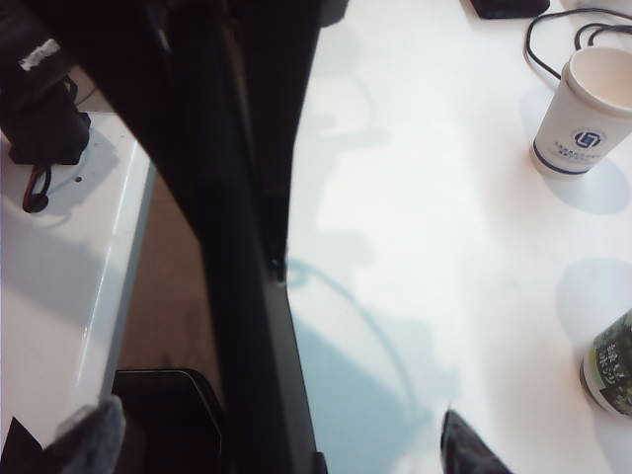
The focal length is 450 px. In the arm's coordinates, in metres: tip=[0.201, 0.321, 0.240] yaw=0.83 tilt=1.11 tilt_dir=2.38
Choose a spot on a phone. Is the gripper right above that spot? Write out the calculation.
Phone: at (252, 197)
Where the gripper would land: (279, 410)
Offset right in the image ~ -0.008 m
Offset up in the image ~ 0.036 m
Image right, in the arm's axes = (cos(yaw), sin(yaw)) = (cos(0.83), sin(0.83)) = (0.675, 0.738)
Image up, in the arm's axes = (-sin(yaw), cos(yaw)) = (-0.738, 0.675)
Move = offset right * image right + offset up * image up = -0.008 * (0.675, 0.738) + 0.036 * (-0.738, 0.675) = (-0.032, 0.018) m
Goal = tip + move = (0.201, 0.321) + (-0.032, 0.018) = (0.169, 0.339) m
Distance to move = sqrt((-0.032)**2 + 0.018**2) = 0.037 m
Lined up (within 0.02 m)? 0.037 >= 0.02, so no
